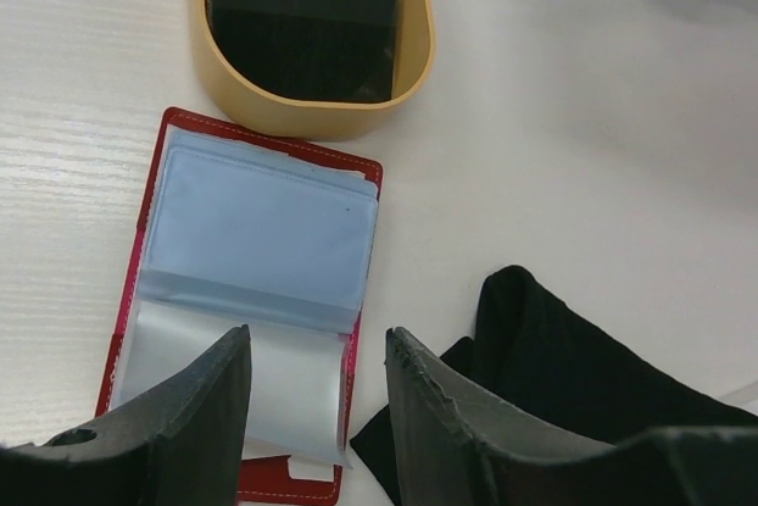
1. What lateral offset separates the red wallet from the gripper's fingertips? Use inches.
About 0.8 inches to the left, I think.
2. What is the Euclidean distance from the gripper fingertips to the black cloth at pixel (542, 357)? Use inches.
Looks like 5.8 inches.
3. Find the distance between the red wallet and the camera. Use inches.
The red wallet sits about 8.8 inches away.
